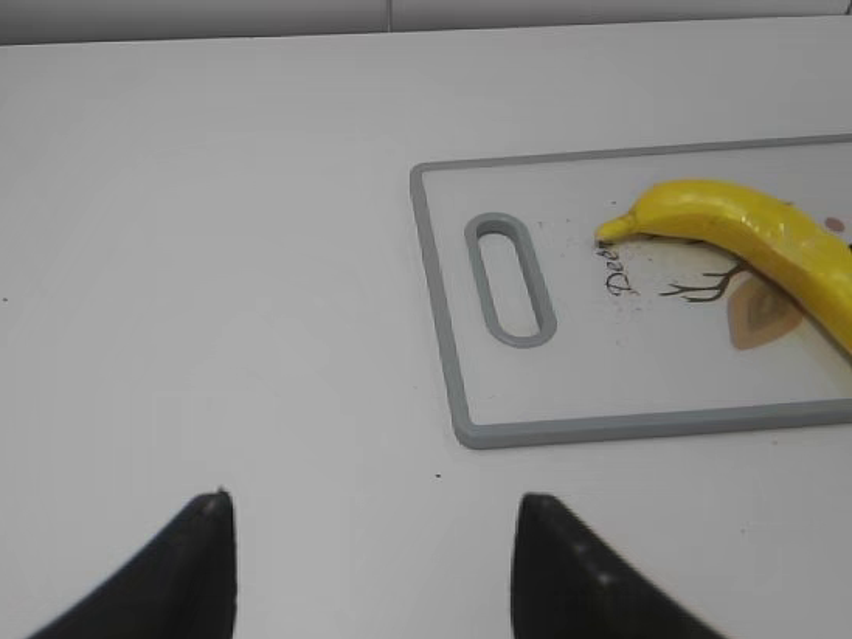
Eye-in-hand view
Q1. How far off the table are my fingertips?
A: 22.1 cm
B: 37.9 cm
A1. A: 22.1 cm

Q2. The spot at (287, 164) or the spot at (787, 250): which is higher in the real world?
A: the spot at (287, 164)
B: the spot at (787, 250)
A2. B: the spot at (787, 250)

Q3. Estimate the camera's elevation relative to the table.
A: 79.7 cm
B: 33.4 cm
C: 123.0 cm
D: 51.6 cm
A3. B: 33.4 cm

